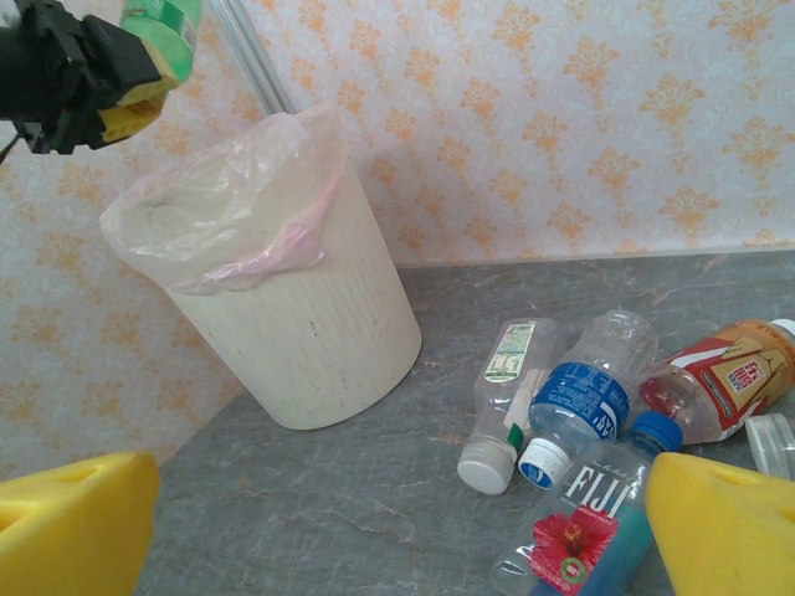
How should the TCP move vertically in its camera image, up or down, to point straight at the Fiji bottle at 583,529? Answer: Down
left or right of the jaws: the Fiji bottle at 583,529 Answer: Right
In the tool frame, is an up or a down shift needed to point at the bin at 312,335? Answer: Down
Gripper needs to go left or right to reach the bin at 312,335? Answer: Left
